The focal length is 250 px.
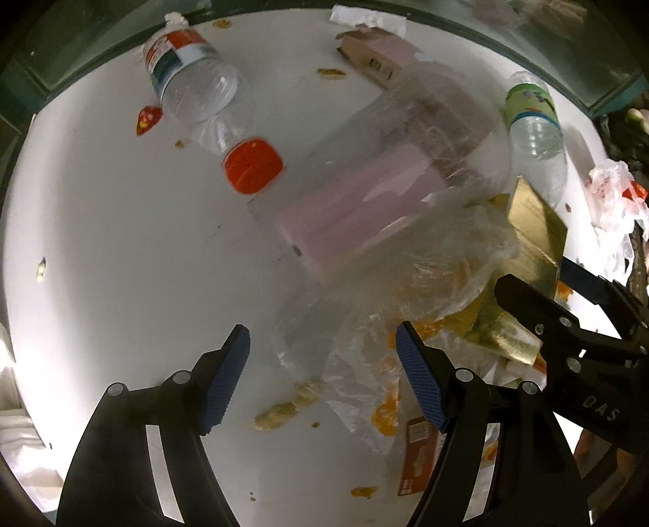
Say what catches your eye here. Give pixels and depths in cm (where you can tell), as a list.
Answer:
- crumpled clear plastic bag (365, 349)
- green-labelled bottle (531, 121)
- white table (101, 243)
- red-capped bottle (195, 81): 12.0 cm
- pink insert (377, 190)

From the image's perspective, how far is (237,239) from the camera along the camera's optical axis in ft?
0.510

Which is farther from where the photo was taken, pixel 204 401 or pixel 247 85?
pixel 247 85

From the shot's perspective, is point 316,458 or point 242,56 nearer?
point 316,458

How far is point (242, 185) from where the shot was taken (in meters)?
0.126

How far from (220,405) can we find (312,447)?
0.348ft

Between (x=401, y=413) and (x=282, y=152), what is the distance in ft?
0.651

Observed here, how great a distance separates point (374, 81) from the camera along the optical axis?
18.2 cm

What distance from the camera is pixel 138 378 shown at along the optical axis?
0.135 m

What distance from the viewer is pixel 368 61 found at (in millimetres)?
168

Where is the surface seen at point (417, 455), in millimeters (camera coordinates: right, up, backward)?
(64, -131, -123)

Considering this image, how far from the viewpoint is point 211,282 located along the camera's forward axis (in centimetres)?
15.0

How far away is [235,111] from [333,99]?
0.270 ft

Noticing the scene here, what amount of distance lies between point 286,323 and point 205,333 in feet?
0.178

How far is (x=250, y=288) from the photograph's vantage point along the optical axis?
0.498 feet

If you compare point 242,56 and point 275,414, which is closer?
point 275,414

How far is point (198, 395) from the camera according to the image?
6.5 cm

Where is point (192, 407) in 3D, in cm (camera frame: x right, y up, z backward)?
(-4.0, -4.5, -6.0)
